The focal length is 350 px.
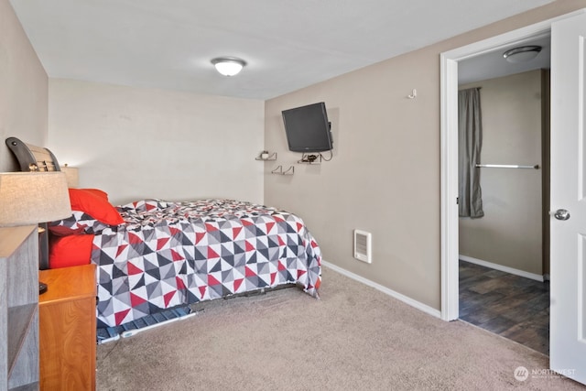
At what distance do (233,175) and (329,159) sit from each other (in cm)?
177

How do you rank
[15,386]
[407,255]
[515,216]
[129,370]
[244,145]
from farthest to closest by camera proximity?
[244,145] > [515,216] > [407,255] > [129,370] > [15,386]

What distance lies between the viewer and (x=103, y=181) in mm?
4355

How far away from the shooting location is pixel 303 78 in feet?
13.1

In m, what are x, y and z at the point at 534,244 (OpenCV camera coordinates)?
(2.61, 0.52, 3.81)

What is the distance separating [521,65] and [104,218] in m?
4.09

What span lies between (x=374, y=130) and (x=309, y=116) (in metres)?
0.93

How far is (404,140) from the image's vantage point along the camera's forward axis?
313 centimetres

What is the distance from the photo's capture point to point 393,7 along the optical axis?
219 cm

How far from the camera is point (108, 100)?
14.2 ft

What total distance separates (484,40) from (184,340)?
9.72ft

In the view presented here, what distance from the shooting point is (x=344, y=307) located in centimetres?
301

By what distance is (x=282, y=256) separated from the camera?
313cm

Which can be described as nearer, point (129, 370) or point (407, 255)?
point (129, 370)

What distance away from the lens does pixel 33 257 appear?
4.66 feet

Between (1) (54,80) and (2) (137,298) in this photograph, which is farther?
(1) (54,80)

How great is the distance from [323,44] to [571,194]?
2.00m

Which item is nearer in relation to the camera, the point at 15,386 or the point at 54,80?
the point at 15,386

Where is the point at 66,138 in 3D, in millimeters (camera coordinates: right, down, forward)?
(-2644, -662, 4113)

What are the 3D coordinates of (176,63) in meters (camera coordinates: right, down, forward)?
(-1.14, -1.28, 3.43)

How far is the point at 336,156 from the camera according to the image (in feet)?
13.0

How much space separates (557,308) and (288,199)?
10.9 ft

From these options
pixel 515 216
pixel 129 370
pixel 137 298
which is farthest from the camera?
pixel 515 216
